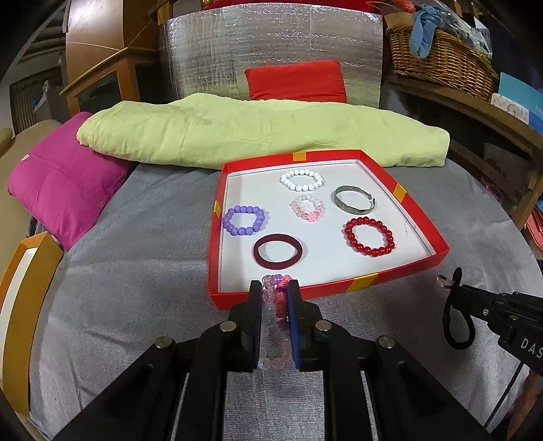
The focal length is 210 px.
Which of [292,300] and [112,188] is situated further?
[112,188]

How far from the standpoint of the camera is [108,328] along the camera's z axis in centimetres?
16.1

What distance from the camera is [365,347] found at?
69mm

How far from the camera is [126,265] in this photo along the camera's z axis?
0.746 feet

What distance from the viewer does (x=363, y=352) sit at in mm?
66

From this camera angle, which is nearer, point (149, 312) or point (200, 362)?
point (200, 362)

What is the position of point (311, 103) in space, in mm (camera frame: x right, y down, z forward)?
(113, -364, 501)

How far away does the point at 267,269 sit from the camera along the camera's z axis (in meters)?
0.213

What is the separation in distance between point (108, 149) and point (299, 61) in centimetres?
81.8

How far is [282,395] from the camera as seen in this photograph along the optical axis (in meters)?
0.124

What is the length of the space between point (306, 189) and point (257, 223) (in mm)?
102

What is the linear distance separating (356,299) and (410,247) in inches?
4.27

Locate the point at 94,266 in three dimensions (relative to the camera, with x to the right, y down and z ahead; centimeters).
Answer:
(-26.4, 5.2, 22.6)

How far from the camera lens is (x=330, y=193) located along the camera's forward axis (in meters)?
0.302

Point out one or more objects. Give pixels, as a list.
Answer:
- pink bead bracelet (277,299)

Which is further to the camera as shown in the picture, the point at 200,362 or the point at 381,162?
the point at 381,162

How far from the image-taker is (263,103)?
58.1 centimetres

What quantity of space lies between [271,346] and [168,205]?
292mm
